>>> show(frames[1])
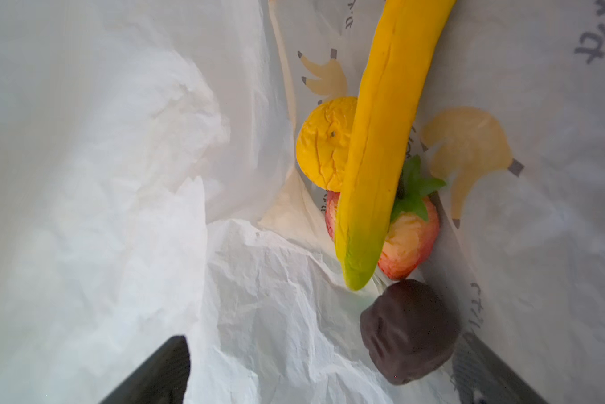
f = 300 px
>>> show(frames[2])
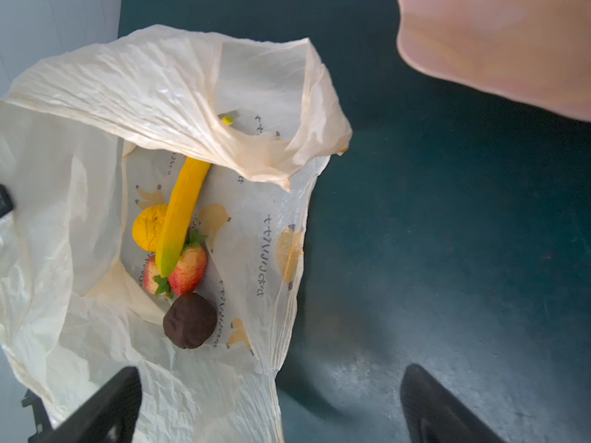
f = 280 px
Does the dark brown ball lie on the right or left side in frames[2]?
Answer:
Left
